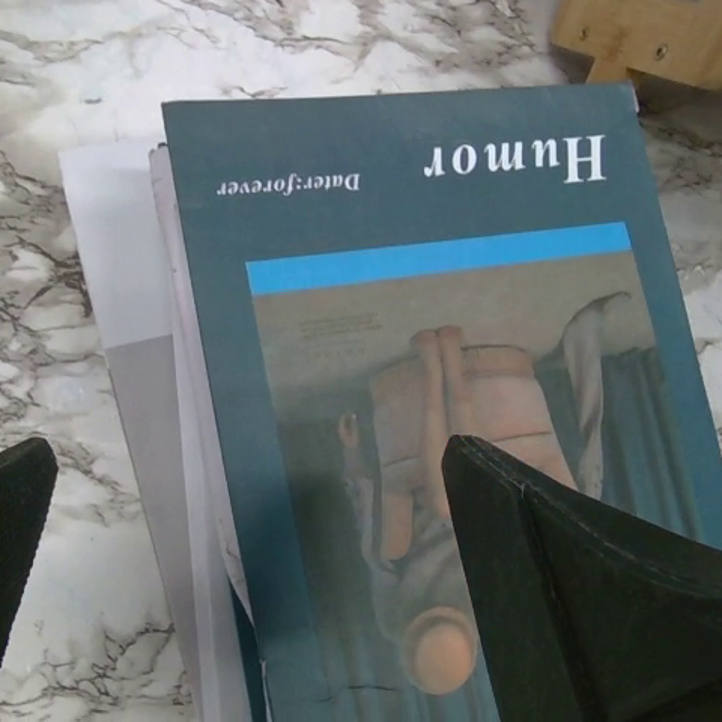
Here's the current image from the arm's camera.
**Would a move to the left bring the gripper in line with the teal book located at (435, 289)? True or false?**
False.

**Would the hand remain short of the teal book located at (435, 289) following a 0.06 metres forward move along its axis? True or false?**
True.

